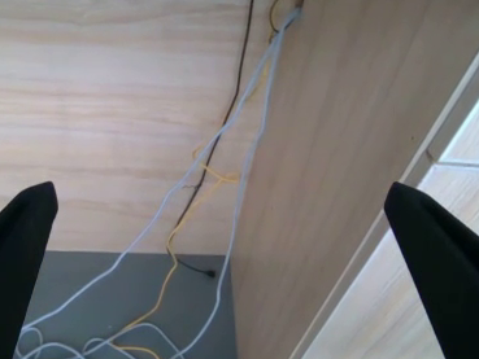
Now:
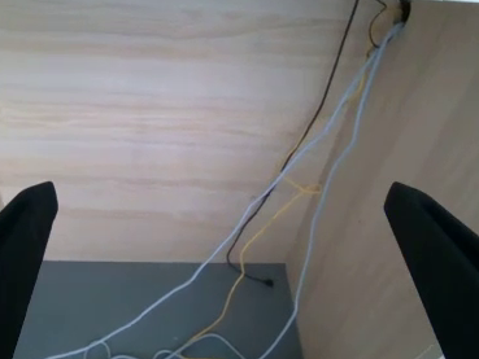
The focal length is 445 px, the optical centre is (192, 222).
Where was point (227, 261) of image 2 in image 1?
[167, 251]
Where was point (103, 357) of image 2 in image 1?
[34, 343]
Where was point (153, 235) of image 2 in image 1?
[93, 224]
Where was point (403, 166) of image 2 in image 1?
[297, 152]
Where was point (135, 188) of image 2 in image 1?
[67, 176]
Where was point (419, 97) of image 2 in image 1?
[308, 82]
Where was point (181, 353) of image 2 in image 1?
[112, 341]
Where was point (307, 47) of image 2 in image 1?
[214, 33]
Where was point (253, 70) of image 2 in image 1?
[165, 57]
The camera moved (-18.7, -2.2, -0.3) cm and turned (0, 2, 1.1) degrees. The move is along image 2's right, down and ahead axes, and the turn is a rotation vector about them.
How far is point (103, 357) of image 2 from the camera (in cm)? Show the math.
Same point in image 1: (34, 343)
Lens distortion: small
With the camera's turn undone = (34, 343) rotated by (0, -2, -1.1) degrees = (19, 348)
Disparity in x = 19 − 103 = -84 px
Pixels from centre = 19 − 192 = -173 px
Depth = (focal length × move right − pixels from centre × move ahead) ÷ disparity = (445 × (-18.7) − (-173) × (-0.3)) ÷ (-84) = (-8321.5 − 51.9) ÷ (-84) = -8373.4 ÷ (-84) = 99.7 cm
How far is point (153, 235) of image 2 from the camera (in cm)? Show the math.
Same point in image 1: (93, 224)
Lens distortion: small
With the camera's turn undone = (93, 224) rotated by (0, -2, -1.1) degrees = (77, 226)
Disparity in x = 77 − 153 = -76 px
Pixels from centre = 77 − 192 = -115 px
Depth = (focal length × move right − pixels from centre × move ahead) ÷ disparity = (445 × (-18.7) − (-115) × (-0.3)) ÷ (-76) = (-8321.5 − 34.5) ÷ (-76) = -8356 ÷ (-76) = 109.9 cm
